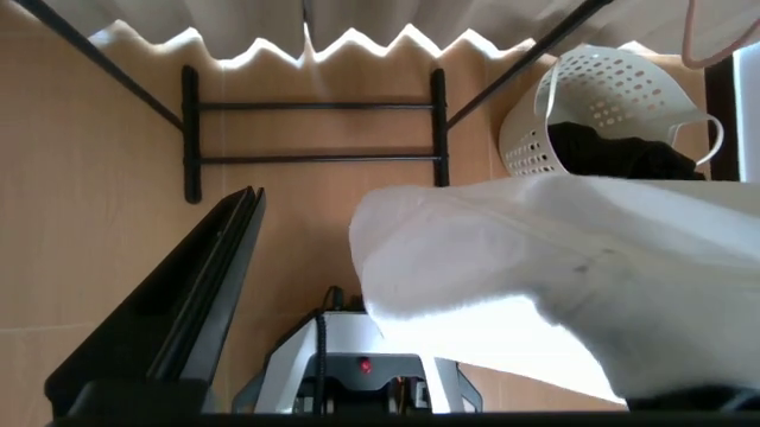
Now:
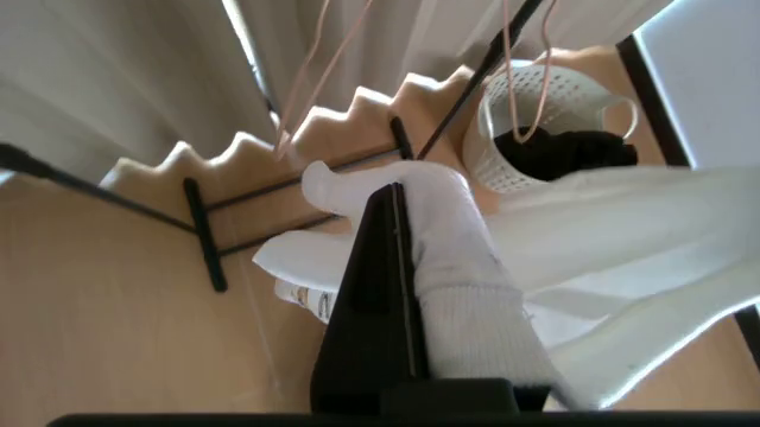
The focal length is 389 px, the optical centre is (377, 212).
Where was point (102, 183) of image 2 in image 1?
[92, 39]
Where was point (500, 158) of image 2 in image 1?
[548, 145]
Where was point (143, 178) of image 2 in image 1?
[137, 51]
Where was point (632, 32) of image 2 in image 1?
[733, 52]
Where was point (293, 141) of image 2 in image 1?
[319, 61]
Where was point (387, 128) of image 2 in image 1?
[426, 80]
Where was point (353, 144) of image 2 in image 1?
[384, 85]
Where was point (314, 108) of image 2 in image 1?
[351, 31]
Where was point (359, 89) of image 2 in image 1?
[408, 27]
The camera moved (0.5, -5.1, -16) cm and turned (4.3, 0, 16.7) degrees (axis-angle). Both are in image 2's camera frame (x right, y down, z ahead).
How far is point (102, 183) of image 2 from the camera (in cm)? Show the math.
Same point in image 1: (92, 39)
Lens distortion: small
Corrected for the turn = (92, 39) rotated by (-4.3, 0, -16.7) degrees = (65, 159)
Shift in x = 65 − 102 = -37 px
Pixels from centre = 65 − 377 = -312 px
Depth = (focal length × move right − pixels from centre × move ahead) ÷ shift = (389 × 0.5 − (-312) × (-16)) ÷ (-37) = (194.5 − 4992) ÷ (-37) = -4797.5 ÷ (-37) = 129.7 cm
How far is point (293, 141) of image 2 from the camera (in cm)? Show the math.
Same point in image 1: (319, 61)
Lens distortion: small
Corrected for the turn = (319, 61) rotated by (-4.3, 0, -16.7) degrees = (285, 116)
Shift in y = 116 − 141 = -25 px
Pixels from centre = 116 − 212 = -96 px
Depth = (focal length × move down − pixels from centre × move ahead) ÷ shift = (389 × (-5.1) − (-96) × (-16)) ÷ (-25) = (-1983.9 − 1536) ÷ (-25) = -3519.9 ÷ (-25) = 140.8 cm
